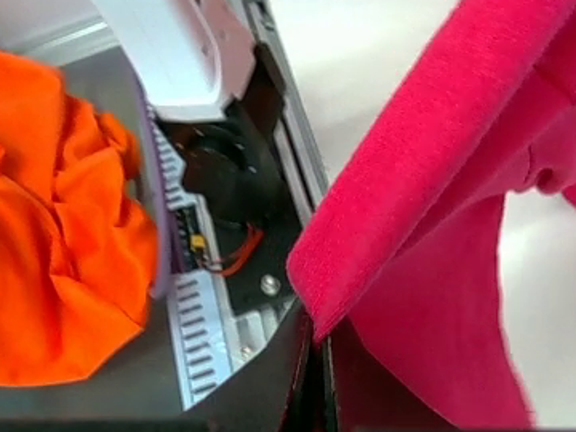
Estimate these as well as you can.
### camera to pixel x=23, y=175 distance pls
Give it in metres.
0.496 metres

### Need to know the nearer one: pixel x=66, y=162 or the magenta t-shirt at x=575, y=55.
The magenta t-shirt at x=575, y=55

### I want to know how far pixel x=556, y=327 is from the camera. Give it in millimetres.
412 millimetres

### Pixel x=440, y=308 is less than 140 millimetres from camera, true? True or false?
False

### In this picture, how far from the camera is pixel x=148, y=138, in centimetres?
58.8 centimetres

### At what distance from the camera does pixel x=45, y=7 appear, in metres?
0.687 metres

